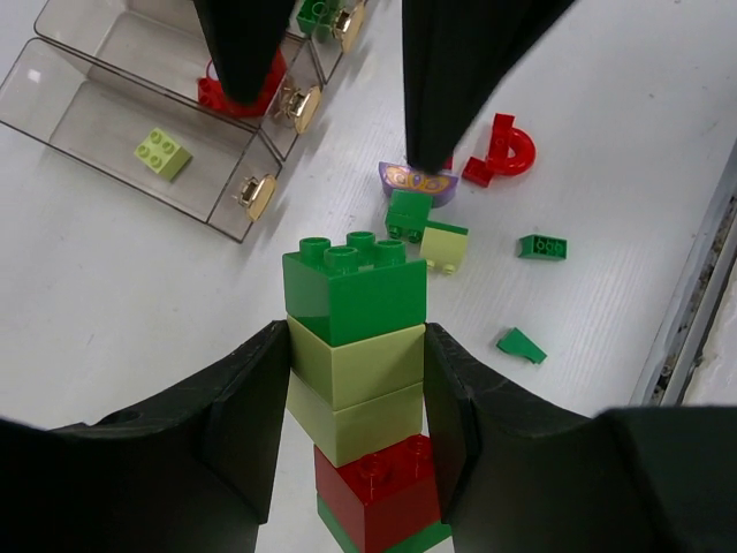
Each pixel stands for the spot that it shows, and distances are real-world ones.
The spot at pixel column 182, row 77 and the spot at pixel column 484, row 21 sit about 16 inches from each other.
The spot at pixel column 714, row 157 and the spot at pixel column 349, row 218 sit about 12 inches from each other.
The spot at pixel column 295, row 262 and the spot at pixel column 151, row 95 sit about 14 inches from each other.
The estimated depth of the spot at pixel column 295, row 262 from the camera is 5 inches.
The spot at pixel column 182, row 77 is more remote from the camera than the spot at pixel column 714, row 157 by 2 inches.
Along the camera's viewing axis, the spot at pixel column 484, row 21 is 4 inches out.
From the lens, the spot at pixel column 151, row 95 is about 16 inches away.
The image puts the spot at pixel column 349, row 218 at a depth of 15 inches.
